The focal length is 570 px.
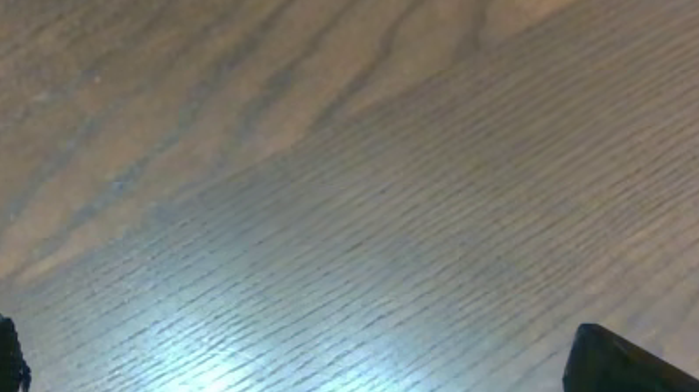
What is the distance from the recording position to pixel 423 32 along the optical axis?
23.4 centimetres

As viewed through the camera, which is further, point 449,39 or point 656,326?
point 656,326

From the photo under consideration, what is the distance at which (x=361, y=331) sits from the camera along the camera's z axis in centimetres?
26.1

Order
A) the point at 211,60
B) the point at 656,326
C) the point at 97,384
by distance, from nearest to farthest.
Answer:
the point at 211,60 < the point at 97,384 < the point at 656,326

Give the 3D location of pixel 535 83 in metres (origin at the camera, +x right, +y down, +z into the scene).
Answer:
(0.077, -0.048, 0.246)

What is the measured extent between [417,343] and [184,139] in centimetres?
13.8

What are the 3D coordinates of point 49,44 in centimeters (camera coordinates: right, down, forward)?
(-12.1, -6.1, 21.3)

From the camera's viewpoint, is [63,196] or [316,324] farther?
[316,324]

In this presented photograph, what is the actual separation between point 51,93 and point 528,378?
0.806 feet

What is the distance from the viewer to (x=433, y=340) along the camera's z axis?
0.27 m

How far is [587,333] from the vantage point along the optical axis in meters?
0.09

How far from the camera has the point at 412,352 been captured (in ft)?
0.87

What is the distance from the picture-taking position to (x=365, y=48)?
23.2 centimetres

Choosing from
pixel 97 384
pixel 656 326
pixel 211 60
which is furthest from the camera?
pixel 656 326

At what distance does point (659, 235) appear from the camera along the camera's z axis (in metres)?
0.27

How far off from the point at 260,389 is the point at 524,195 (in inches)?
5.74

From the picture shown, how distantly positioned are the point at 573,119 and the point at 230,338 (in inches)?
6.95

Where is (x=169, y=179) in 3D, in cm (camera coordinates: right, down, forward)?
(-7.6, -0.7, 23.3)

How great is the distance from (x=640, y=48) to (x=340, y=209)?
0.14 m

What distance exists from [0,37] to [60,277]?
0.10 meters

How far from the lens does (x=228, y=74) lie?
226mm

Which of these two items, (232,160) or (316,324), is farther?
(316,324)

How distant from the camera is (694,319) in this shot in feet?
0.93
